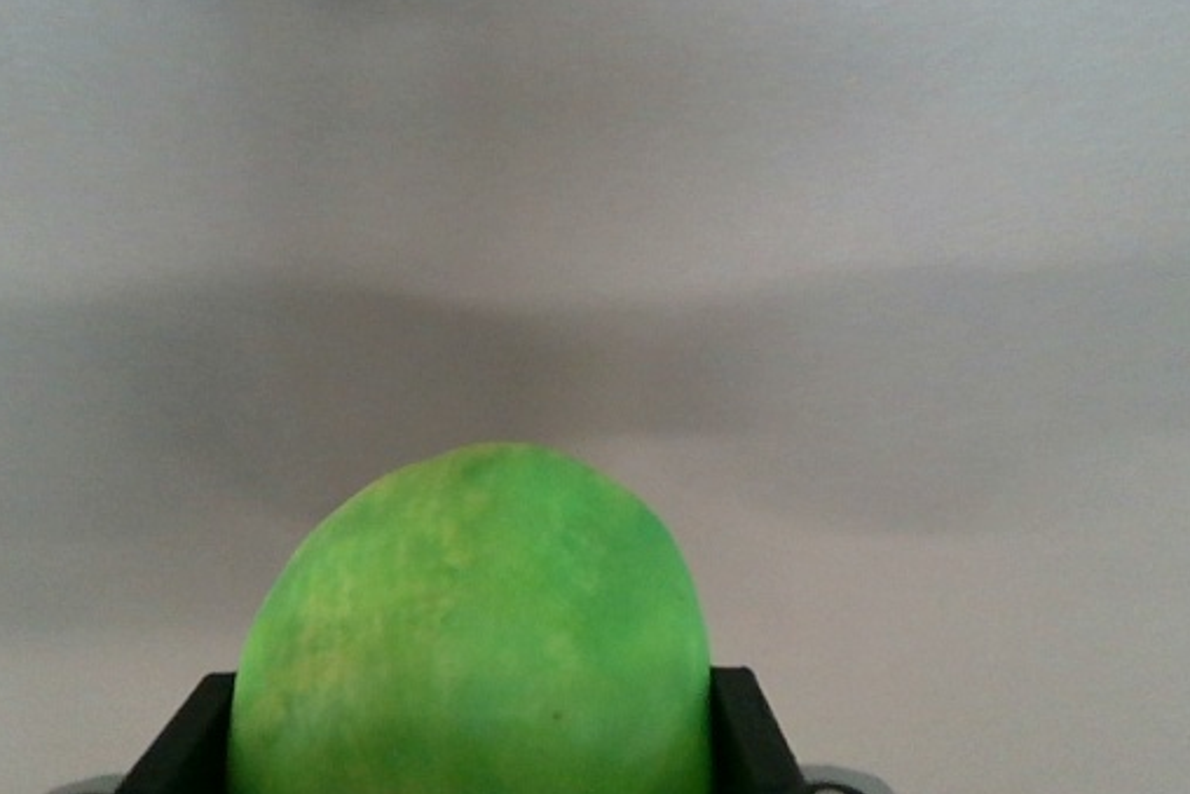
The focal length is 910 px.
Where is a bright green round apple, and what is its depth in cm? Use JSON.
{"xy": [474, 731], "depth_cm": 11.8}
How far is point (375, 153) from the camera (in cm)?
22.2
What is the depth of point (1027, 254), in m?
0.22
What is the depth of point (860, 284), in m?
0.23
